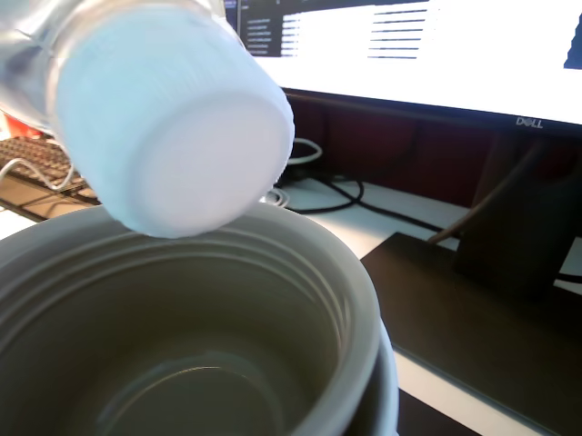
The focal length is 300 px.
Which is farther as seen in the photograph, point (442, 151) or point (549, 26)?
point (442, 151)

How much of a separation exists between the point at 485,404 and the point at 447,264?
0.14 meters

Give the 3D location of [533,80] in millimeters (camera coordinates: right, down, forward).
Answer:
(130, -80, 163)

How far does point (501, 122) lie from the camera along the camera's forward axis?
177 mm

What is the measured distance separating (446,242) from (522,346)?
14.3 centimetres

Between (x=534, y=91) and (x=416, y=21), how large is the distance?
87 millimetres

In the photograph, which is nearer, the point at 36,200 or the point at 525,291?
the point at 525,291

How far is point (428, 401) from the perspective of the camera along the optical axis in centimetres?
18.1

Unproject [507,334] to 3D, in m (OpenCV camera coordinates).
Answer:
(0.158, 0.079, 0.223)

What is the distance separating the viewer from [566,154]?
0.21 meters

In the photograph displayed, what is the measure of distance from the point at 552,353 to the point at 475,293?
0.220 feet

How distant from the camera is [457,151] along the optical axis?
433 mm

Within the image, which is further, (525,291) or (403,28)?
(525,291)

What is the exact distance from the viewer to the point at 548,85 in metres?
0.16

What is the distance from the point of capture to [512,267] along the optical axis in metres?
0.25

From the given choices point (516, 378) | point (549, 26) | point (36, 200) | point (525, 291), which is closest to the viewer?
point (549, 26)

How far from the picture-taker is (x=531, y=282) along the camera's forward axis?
9.86 inches

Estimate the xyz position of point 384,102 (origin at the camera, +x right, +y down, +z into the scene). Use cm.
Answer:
(6.7, -9.3, 22.4)

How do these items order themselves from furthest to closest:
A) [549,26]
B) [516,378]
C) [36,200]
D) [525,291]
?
[36,200]
[525,291]
[516,378]
[549,26]

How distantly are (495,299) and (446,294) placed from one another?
0.134 ft

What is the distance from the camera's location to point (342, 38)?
0.24 metres

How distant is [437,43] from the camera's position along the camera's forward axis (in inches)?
7.52

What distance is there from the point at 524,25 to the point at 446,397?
0.706 feet
